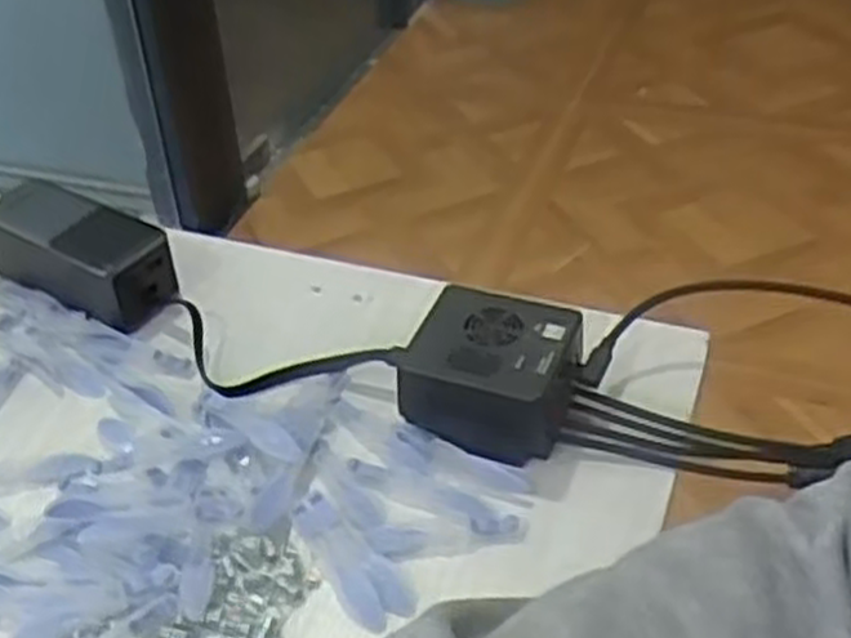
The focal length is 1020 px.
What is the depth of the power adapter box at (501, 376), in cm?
53.0
